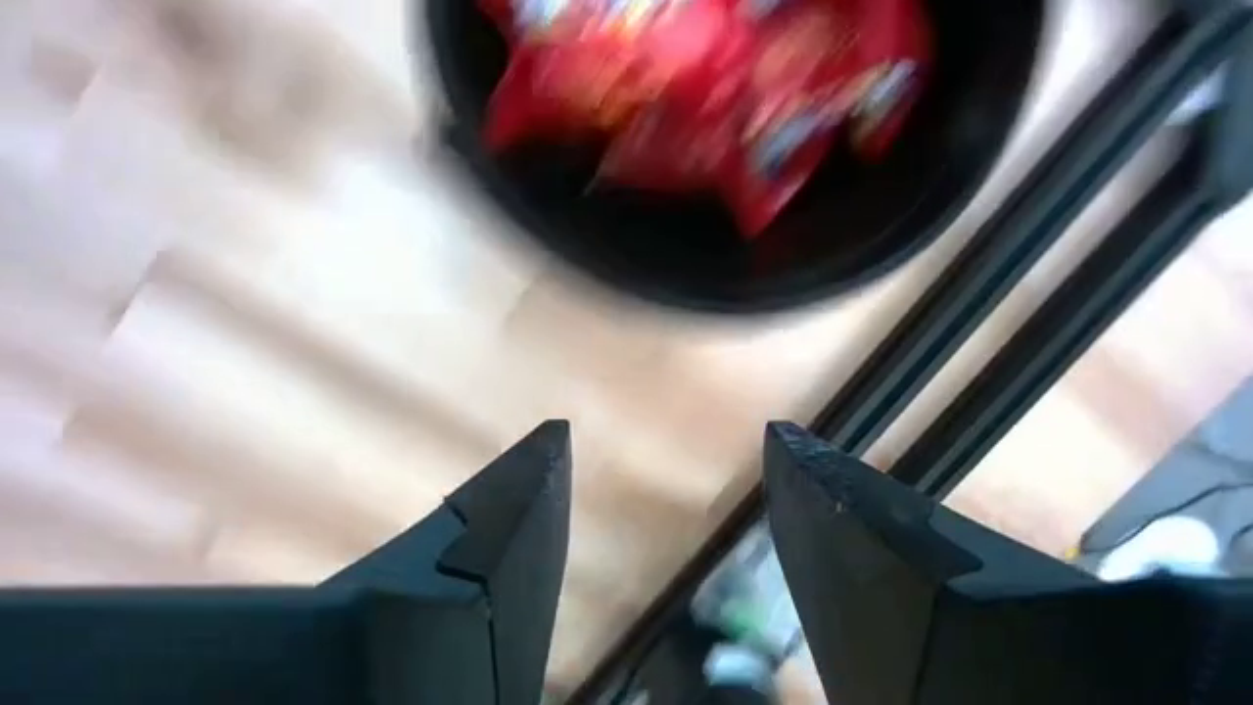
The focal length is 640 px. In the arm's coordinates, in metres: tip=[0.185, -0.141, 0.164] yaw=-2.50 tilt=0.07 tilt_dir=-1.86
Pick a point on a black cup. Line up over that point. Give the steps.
Black cup: pixel (658, 245)
Going straight down, the gripper lands at: (627, 266)
Error right in the picture ≈ 0.004 m
Error up in the picture ≈ 0.022 m
Picture right, in the arm's axes = (cos(yaw), sin(yaw)) = (cos(-2.50), sin(-2.50)) = (-0.801, -0.598)
Picture up, in the arm's axes = (-sin(yaw), cos(yaw)) = (0.598, -0.801)
Move = error right × picture right + error up × picture up = 0.004 × (-0.801, -0.598) + 0.022 × (0.598, -0.801) = (0.010, -0.020) m
Goal = tip + move = (0.185, -0.141) + (0.010, -0.020) = (0.195, -0.161) m
Length of the move = √(0.010² + (-0.020)²) = 0.022 m
Lined up to begin with (within 0.02 m)? 0.022 ≥ 0.02, so no
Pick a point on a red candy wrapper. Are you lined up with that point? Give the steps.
Red candy wrapper: pixel (719, 87)
Going straight down, the gripper lands at: (627, 266)
Error right in the picture ≈ 0.022 m
Error up in the picture ≈ 0.066 m
Picture right, in the arm's axes = (cos(yaw), sin(yaw)) = (cos(-2.50), sin(-2.50)) = (-0.801, -0.598)
Picture up, in the arm's axes = (-sin(yaw), cos(yaw)) = (0.598, -0.801)
Move = error right × picture right + error up × picture up = 0.022 × (-0.801, -0.598) + 0.066 × (0.598, -0.801) = (0.022, -0.066) m
Goal = tip + move = (0.185, -0.141) + (0.022, -0.066) = (0.207, -0.207) m
Length of the move = √(0.022² + (-0.066)²) = 0.070 m
Lined up (within 0.02 m)? 0.070 ≥ 0.02, so no
